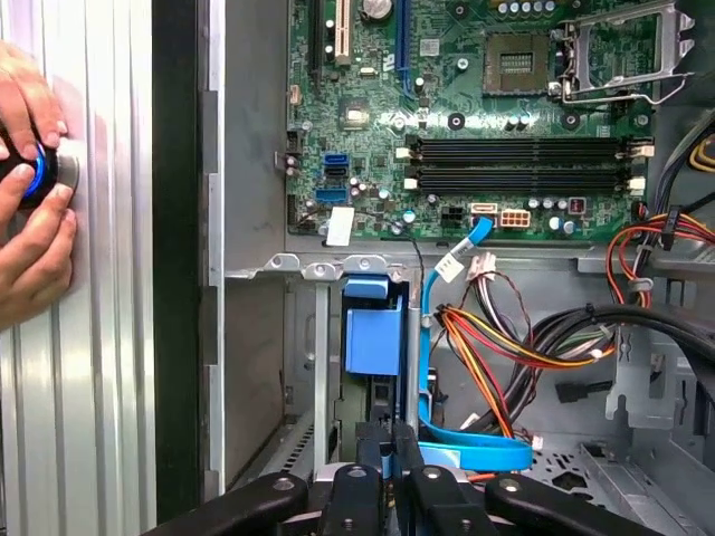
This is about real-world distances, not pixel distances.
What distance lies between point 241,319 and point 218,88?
132 mm

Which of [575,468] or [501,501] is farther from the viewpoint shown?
[575,468]

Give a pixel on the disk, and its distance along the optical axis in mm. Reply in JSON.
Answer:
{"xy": [371, 336], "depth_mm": 179}

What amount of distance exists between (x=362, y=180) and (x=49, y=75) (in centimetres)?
28.3

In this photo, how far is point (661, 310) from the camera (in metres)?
0.236

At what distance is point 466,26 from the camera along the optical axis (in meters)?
0.300

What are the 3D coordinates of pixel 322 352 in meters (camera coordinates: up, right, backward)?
(-0.033, -0.015, -0.185)

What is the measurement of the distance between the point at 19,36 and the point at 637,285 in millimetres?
504

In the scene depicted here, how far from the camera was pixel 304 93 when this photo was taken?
31.8 cm

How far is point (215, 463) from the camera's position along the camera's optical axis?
0.594 feet

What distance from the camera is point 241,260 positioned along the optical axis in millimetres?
259

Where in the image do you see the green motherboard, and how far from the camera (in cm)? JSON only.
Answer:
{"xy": [469, 101], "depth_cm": 30.3}

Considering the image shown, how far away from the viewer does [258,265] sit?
0.284m

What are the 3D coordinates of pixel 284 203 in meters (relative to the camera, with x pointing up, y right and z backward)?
(0.052, -0.055, -0.330)

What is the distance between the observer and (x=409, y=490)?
112 mm

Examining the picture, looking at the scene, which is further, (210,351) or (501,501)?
(210,351)

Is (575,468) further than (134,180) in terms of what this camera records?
No

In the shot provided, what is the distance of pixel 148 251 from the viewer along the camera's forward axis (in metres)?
0.364

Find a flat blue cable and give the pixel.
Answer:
(475, 452)

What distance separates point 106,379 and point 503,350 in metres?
0.327
